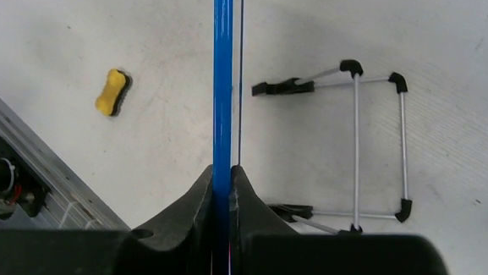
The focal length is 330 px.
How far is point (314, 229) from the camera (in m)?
0.386
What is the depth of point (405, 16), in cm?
35.5
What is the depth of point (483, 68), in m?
0.323
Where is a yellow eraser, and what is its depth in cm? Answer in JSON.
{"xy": [117, 81], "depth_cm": 51.1}
